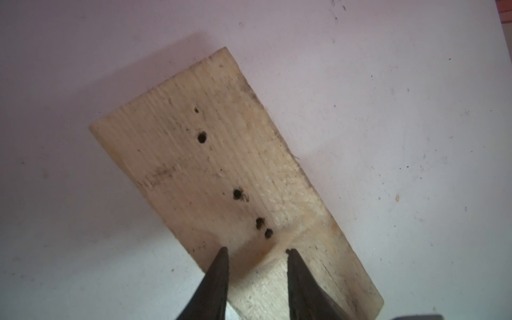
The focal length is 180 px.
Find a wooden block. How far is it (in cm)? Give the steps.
Pixel: (194, 141)
Edge pixels: (187, 250), (305, 175)
Span in pixels = sqrt((305 - 187)^2 + (250 - 175)^2) = 140 px
Real span: about 8.0 cm
Distance = focal length * real span / span in pixels = 180 * 8.0 / 140 = 10.3 cm
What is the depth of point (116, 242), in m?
0.12
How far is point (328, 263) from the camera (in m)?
0.12
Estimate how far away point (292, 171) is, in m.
0.12
